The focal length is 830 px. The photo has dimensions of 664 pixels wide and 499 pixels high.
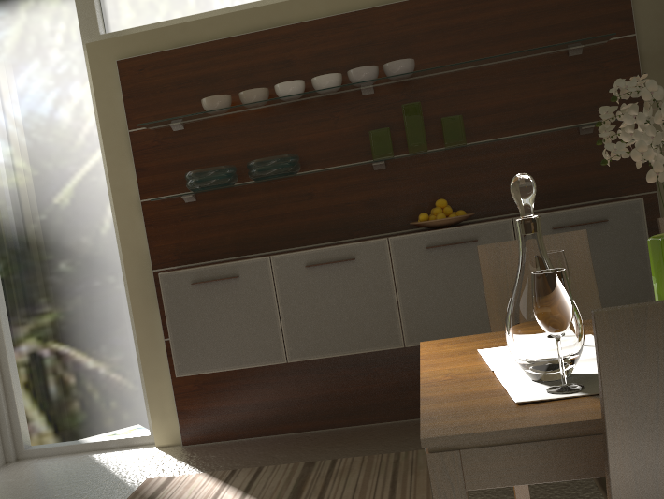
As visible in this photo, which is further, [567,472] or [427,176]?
[427,176]

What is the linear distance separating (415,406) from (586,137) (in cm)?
170

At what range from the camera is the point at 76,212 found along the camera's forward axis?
16.1ft

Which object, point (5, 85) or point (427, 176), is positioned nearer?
point (427, 176)

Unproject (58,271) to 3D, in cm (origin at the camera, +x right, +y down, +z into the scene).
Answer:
(-167, 14, 495)

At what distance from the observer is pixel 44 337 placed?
16.4ft

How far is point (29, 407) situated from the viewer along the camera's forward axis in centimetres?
503

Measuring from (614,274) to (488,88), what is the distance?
1168 mm

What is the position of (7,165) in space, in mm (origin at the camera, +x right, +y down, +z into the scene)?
(-1972, -514, 4945)

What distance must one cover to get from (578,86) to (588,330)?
250cm

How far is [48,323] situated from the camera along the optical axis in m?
4.98

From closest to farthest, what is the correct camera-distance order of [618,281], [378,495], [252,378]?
[378,495]
[618,281]
[252,378]

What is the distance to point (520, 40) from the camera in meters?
4.44

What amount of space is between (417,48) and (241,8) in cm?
104

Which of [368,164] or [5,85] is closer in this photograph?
[368,164]

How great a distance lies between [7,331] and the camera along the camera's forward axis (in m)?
5.01

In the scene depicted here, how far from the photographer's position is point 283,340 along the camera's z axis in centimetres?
434

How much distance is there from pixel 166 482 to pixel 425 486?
4.50 feet

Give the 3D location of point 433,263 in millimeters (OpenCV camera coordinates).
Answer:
(508, 72, 4215)

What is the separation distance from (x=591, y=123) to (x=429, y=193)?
88 centimetres

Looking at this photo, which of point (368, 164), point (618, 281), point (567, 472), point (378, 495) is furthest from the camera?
point (368, 164)

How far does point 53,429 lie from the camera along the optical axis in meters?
5.02

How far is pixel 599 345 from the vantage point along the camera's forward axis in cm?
115
